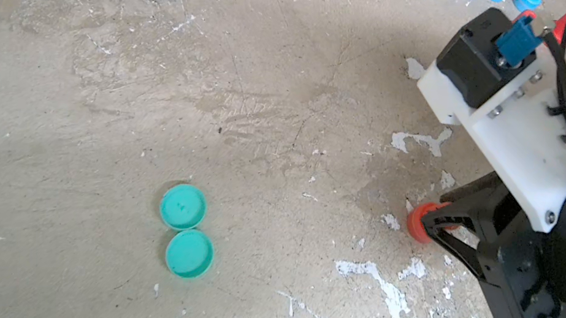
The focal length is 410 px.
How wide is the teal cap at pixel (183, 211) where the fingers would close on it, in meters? Approximately 0.03 meters
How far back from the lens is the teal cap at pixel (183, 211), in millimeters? Approximately 251 millimeters
